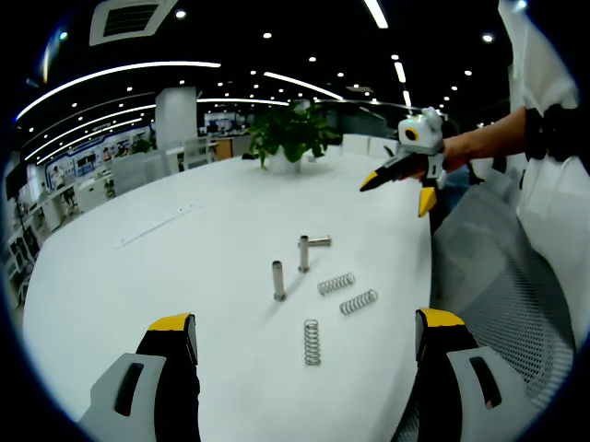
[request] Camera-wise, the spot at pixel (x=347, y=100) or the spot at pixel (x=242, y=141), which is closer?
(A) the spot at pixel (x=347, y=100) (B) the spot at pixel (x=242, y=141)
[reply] (B) the spot at pixel (x=242, y=141)
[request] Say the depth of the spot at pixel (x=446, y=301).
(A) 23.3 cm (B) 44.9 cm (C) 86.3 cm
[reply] (A) 23.3 cm
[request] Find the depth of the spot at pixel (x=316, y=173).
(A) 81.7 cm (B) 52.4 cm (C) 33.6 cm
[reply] (A) 81.7 cm
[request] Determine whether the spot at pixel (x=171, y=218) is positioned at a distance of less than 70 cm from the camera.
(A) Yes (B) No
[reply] (A) Yes
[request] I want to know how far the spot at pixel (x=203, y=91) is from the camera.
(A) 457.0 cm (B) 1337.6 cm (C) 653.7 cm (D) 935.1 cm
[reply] (A) 457.0 cm
